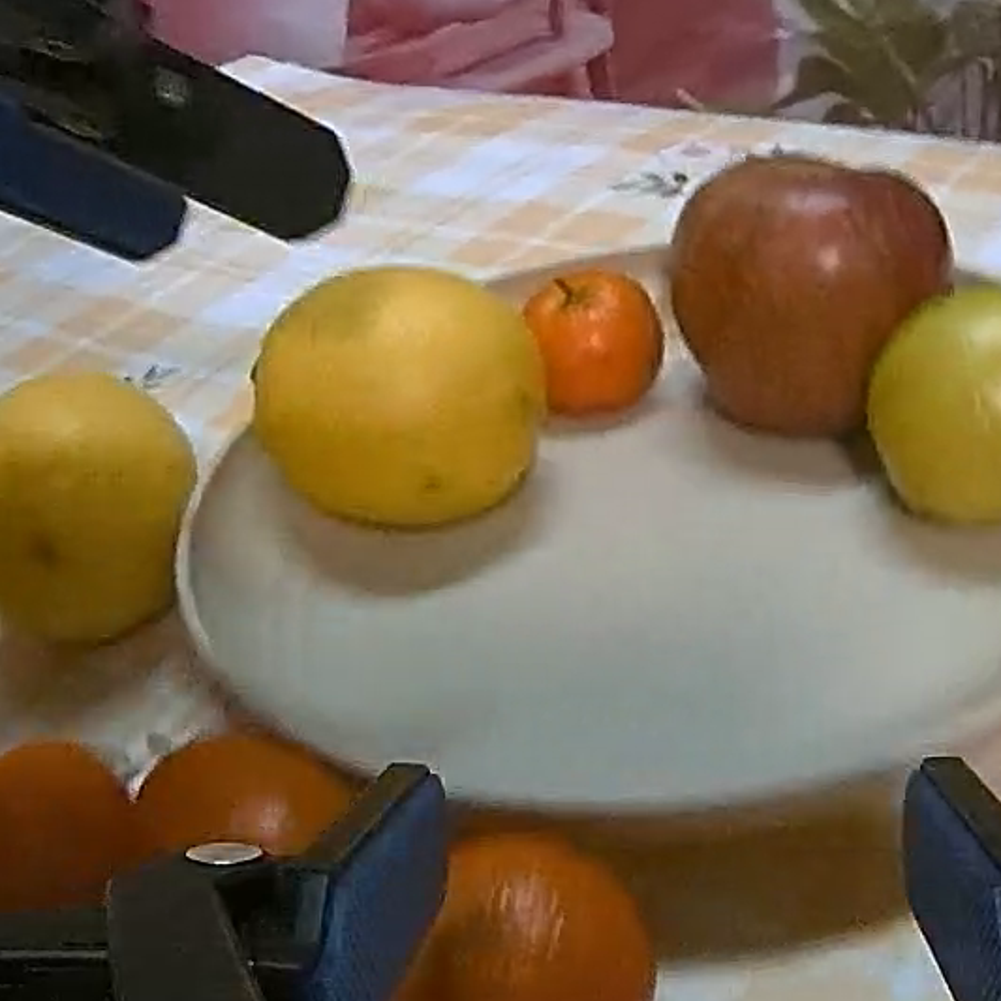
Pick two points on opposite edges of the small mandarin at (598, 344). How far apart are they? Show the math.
Physical size: about 3.7 cm
Edge pixels: (580, 268), (616, 416)
Size in the image = sqrt((616 - 580)^2 + (416 - 268)^2) = 152 px
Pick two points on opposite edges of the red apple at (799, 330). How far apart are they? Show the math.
Physical size: about 5.9 cm
Edge pixels: (781, 437), (828, 163)
Size in the image = sqrt((828 - 781)^2 + (437 - 163)^2) = 278 px
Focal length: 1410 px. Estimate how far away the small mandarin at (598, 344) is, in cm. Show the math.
Distance from the camera = focal length * physical size / size in the image = 1410 * 3.7 / 152 = 34.3 cm
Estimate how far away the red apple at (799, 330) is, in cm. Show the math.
Distance from the camera = focal length * physical size / size in the image = 1410 * 5.9 / 278 = 29.9 cm
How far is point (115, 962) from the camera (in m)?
0.08
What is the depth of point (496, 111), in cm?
56.8
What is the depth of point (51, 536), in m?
0.25
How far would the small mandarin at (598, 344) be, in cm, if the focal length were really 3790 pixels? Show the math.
Distance from the camera = focal length * physical size / size in the image = 3790 * 3.7 / 152 = 92.3 cm
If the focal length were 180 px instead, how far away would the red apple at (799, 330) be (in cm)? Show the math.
Distance from the camera = focal length * physical size / size in the image = 180 * 5.9 / 278 = 3.8 cm
